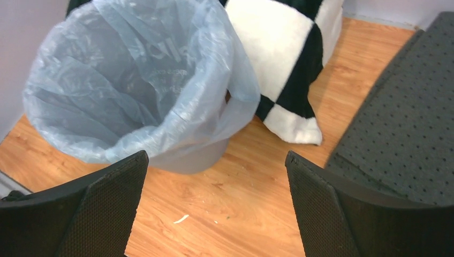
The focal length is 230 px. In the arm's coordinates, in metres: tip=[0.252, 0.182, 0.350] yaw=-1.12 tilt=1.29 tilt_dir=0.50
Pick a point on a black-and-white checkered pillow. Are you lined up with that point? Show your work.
Black-and-white checkered pillow: at (287, 29)
Going straight down, the gripper lands at: (252, 206)
Offset right in the image ≈ 0.083 m
Offset up in the image ≈ 0.261 m
Image right, in the arm's axes = (cos(yaw), sin(yaw)) = (cos(-1.12), sin(-1.12)) = (0.436, -0.900)
Image up, in the arm's axes = (-sin(yaw), cos(yaw)) = (0.900, 0.436)
Move = offset right × image right + offset up × image up = 0.083 × (0.436, -0.900) + 0.261 × (0.900, 0.436) = (0.271, 0.039) m
Goal = tip + move = (0.252, 0.182) + (0.271, 0.039) = (0.523, 0.221) m
Length of the move = √(0.271² + 0.039²) = 0.274 m
Lined up (within 0.02 m)? 0.274 ≥ 0.02, so no
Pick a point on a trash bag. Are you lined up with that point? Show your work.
Trash bag: at (141, 62)
Going straight down, the gripper lands at: (252, 206)
Offset right in the image ≈ -0.178 m
Offset up in the image ≈ 0.232 m
Image right, in the arm's axes = (cos(yaw), sin(yaw)) = (cos(-1.12), sin(-1.12)) = (0.436, -0.900)
Image up, in the arm's axes = (-sin(yaw), cos(yaw)) = (0.900, 0.436)
Move = offset right × image right + offset up × image up = -0.178 × (0.436, -0.900) + 0.232 × (0.900, 0.436) = (0.131, 0.261) m
Goal = tip + move = (0.252, 0.182) + (0.131, 0.261) = (0.383, 0.443) m
Length of the move = √(0.131² + 0.261²) = 0.292 m
Lined up (within 0.02 m)? 0.292 ≥ 0.02, so no
